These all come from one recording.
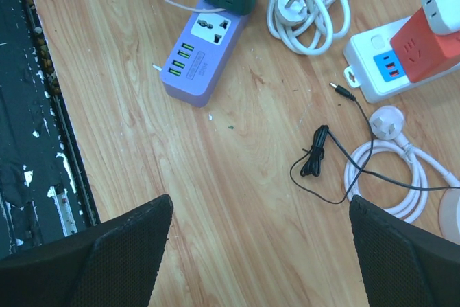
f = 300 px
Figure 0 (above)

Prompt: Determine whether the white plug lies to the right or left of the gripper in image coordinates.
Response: Right

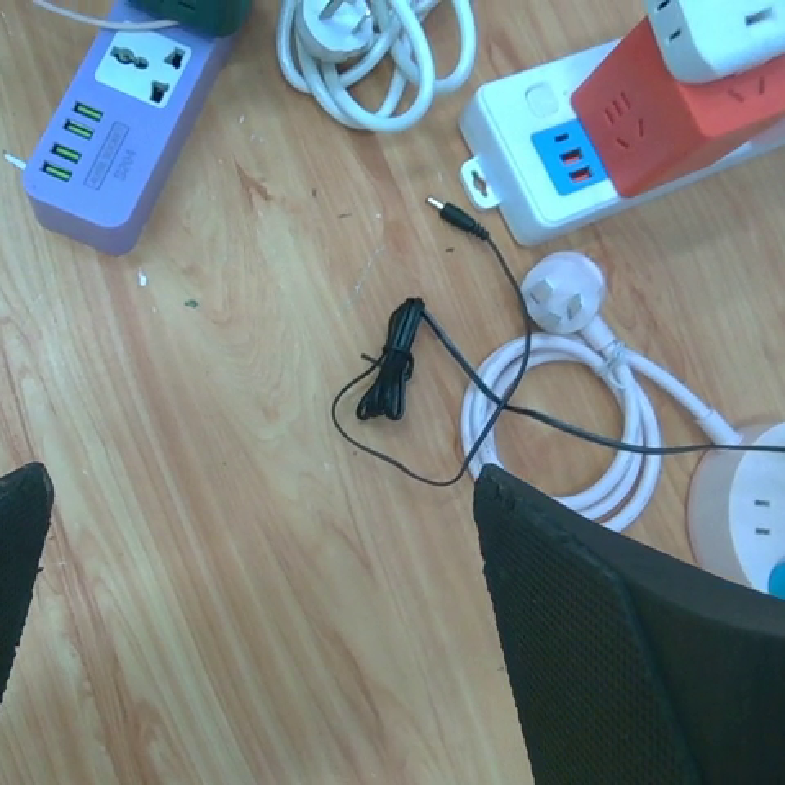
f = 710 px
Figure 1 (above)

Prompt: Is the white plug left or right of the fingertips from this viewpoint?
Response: Right

